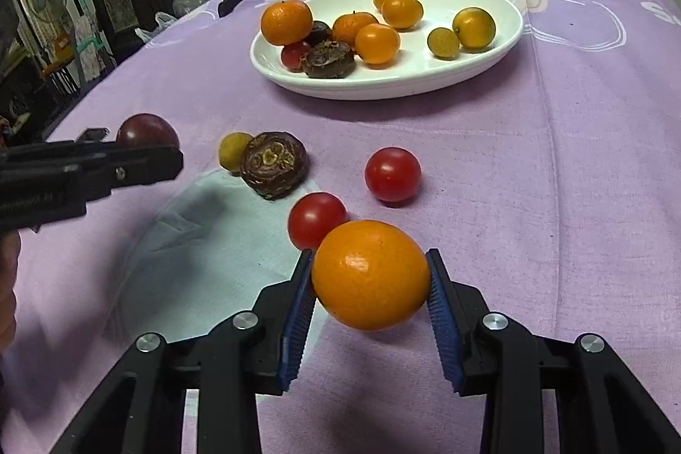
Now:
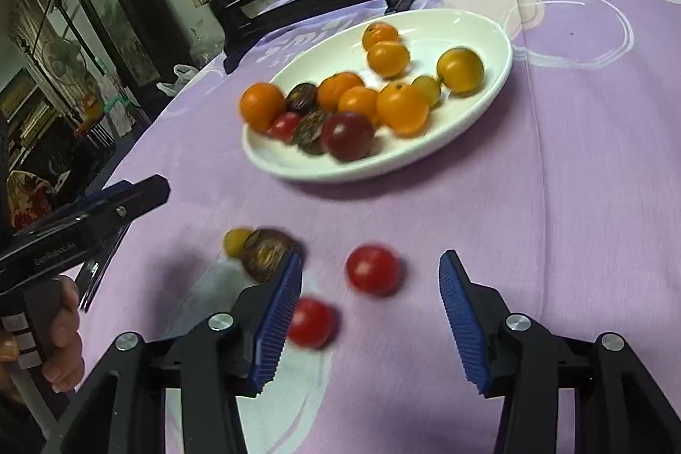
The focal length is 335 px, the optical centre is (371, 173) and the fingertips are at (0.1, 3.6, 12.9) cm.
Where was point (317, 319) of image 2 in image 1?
[330, 219]
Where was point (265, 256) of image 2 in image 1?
[271, 157]
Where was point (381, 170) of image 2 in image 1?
[398, 93]
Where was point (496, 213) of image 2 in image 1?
[508, 141]
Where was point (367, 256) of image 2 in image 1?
[390, 156]
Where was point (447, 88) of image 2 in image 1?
[460, 42]
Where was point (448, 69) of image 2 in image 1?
[465, 23]
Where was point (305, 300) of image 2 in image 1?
[318, 195]
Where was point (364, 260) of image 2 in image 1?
[387, 160]
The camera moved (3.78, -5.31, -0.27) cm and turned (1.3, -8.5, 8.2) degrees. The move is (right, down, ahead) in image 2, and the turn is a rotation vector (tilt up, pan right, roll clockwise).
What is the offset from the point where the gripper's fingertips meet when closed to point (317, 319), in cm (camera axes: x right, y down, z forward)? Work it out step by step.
Match in image 1: (330, 219)
Lens distortion: too large to triangulate
Depth ~ 16.2 cm
Right of the camera ~ -2.8 cm
Down from the camera ~ 7.6 cm
Offset = (right, down, depth) - fingertips = (-2.8, 7.6, 16.2) - (0.1, 3.6, 12.9) = (-2.9, 4.0, 3.3) cm
Would the fingertips close on that exact spot? no
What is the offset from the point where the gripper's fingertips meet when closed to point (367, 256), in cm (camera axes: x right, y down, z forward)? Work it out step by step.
Match in image 1: (390, 156)
Lens distortion: small
Without the rotation = (390, 156) rotated by (-1.3, 8.5, -8.2) degrees = (438, 157)
Parallax in y = 157 - 256 = -99 px
Pixels from centre = 157 - 173 = -16 px
Depth = (focal length * move down - pixels from centre * move ahead) / parallax = (335 * (-5.31) - (-16) * (-0.27)) / (-99) = (-1778.85 - 4.32) / (-99) = -1783.17 / (-99) = 18.0 cm
Right of the camera = (x - centre x) * depth / focal length = (367 - 371) * 18.0 / 335 = -0.2 cm
Down from the camera = (y - centre y) * depth / focal length = (256 - 173) * 18.0 / 335 = 4.5 cm
Offset = (right, down, depth) - fingertips = (-0.2, 4.5, 18.0) - (0.1, 3.6, 12.9) = (-0.3, 0.9, 5.1) cm
Would the fingertips close on that exact spot? no
